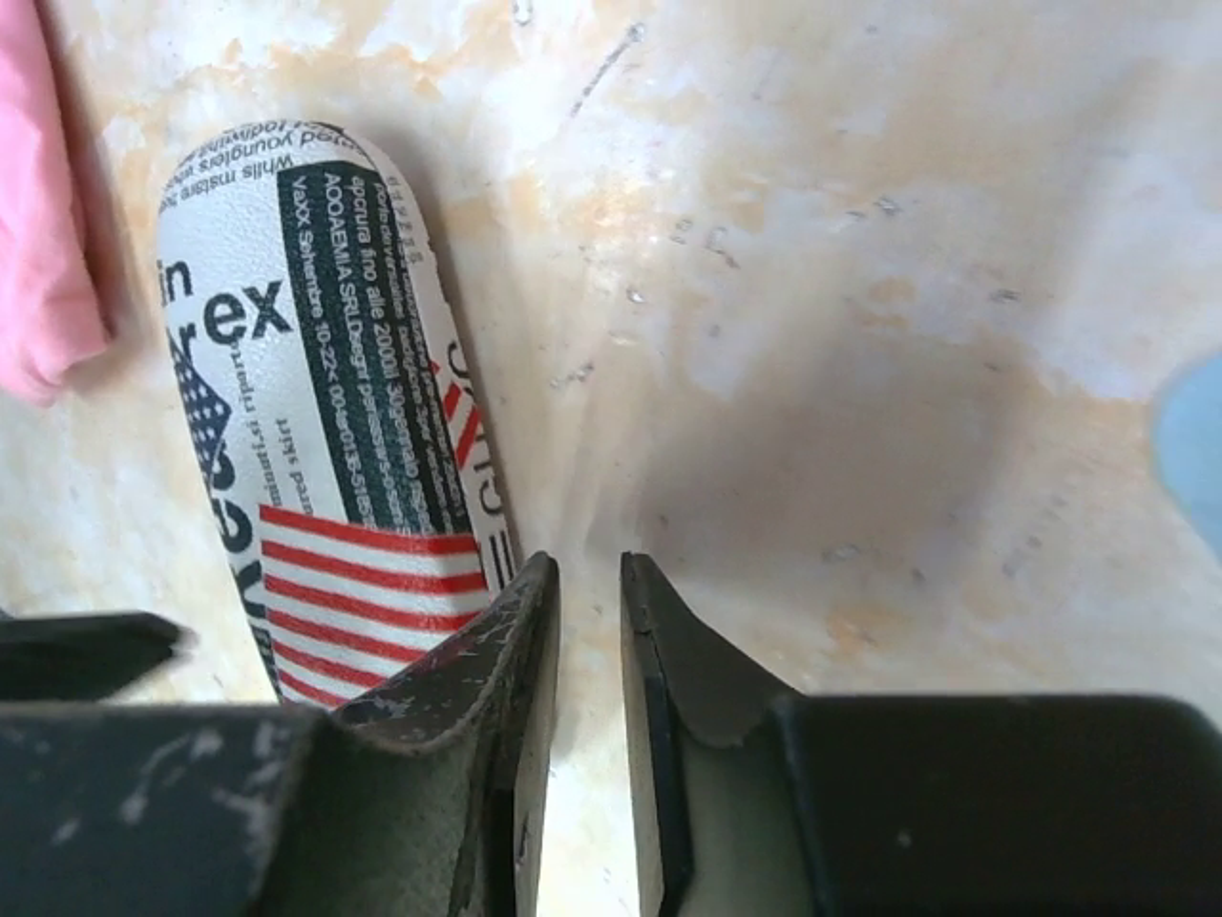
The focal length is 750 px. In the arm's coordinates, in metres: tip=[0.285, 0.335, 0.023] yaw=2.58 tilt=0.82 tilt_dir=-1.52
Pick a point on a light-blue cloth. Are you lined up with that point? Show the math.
Light-blue cloth: pixel (1190, 411)
Spot straight below the gripper: (616, 552)
Gap right in the picture ≈ 0.091 m
Gap up in the picture ≈ 0.039 m
Picture right, in the arm's axes = (cos(yaw), sin(yaw)) = (cos(2.58), sin(2.58)) = (-0.846, 0.533)
Picture up, in the arm's axes = (-sin(yaw), cos(yaw)) = (-0.533, -0.846)
Move = gap right × picture right + gap up × picture up = 0.091 × (-0.846, 0.533) + 0.039 × (-0.533, -0.846) = (-0.098, 0.016) m
New position = tip + move = (0.285, 0.335) + (-0.098, 0.016) = (0.187, 0.351) m
Length of the move = √((-0.098)² + 0.016²) = 0.099 m
Lined up (within 0.02 m)? 0.099 ≥ 0.02, so no
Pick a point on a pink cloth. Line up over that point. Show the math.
Pink cloth: pixel (52, 329)
Spot straight below the gripper: (616, 552)
Gap right in the picture ≈ -0.176 m
Gap up in the picture ≈ 0.042 m
Picture right, in the arm's axes = (cos(yaw), sin(yaw)) = (cos(2.58), sin(2.58)) = (-0.846, 0.533)
Picture up, in the arm's axes = (-sin(yaw), cos(yaw)) = (-0.533, -0.846)
Move = gap right × picture right + gap up × picture up = -0.176 × (-0.846, 0.533) + 0.042 × (-0.533, -0.846) = (0.127, -0.129) m
New position = tip + move = (0.285, 0.335) + (0.127, -0.129) = (0.412, 0.206) m
Length of the move = √(0.127² + (-0.129)²) = 0.181 m
Lined up before moving (within 0.02 m)? 0.181 ≥ 0.02, so no
